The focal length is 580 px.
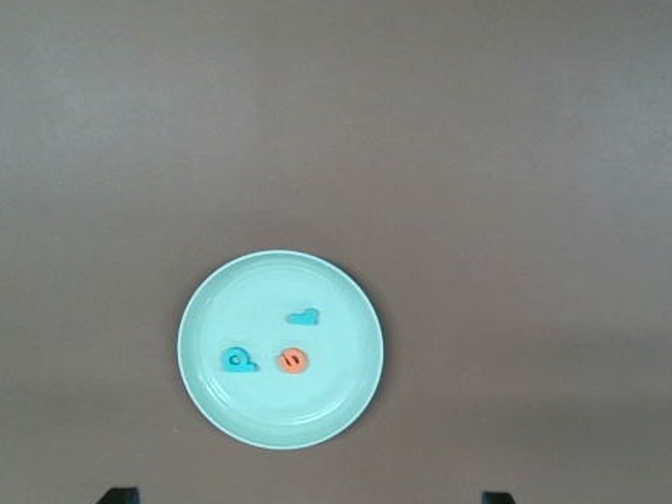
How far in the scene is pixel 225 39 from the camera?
21.79 inches

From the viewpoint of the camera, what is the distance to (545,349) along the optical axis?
0.566 metres

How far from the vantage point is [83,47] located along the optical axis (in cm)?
56.1

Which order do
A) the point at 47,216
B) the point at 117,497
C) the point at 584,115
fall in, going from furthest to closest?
1. the point at 47,216
2. the point at 584,115
3. the point at 117,497

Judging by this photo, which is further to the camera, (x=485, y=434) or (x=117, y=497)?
(x=485, y=434)

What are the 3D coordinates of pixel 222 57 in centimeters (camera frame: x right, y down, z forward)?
(-10.5, -18.0, 55.5)

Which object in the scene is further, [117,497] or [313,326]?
[313,326]

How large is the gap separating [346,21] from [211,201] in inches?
8.23

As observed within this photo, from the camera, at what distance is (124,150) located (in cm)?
56.9

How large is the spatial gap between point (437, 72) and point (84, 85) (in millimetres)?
333

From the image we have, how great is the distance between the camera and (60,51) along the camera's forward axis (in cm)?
56.3

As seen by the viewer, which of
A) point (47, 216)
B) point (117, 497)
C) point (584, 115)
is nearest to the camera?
point (117, 497)

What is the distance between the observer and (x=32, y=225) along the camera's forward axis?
0.581 metres

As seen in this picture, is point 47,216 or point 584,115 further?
point 47,216

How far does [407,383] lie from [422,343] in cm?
4.4

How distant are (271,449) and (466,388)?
0.691ft

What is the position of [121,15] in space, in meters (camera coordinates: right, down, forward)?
(-0.198, -0.218, 0.556)

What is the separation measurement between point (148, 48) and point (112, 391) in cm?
34.0

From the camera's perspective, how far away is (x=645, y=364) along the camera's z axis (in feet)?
1.843

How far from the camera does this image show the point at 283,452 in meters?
0.590

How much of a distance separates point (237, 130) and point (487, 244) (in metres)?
0.263

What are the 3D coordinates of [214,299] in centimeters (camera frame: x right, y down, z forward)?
(-11.7, 4.7, 56.6)

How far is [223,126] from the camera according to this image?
561 mm
